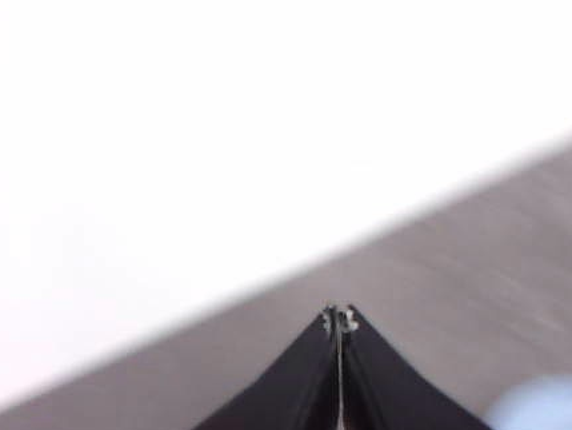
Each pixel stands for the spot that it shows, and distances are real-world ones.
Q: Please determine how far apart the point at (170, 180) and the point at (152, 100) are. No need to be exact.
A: 4 in
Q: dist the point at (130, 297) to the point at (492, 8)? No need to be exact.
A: 23 in
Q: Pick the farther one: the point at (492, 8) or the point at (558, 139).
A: the point at (558, 139)
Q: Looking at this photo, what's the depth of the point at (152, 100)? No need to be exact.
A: 26 in
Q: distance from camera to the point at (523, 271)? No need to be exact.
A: 29 in
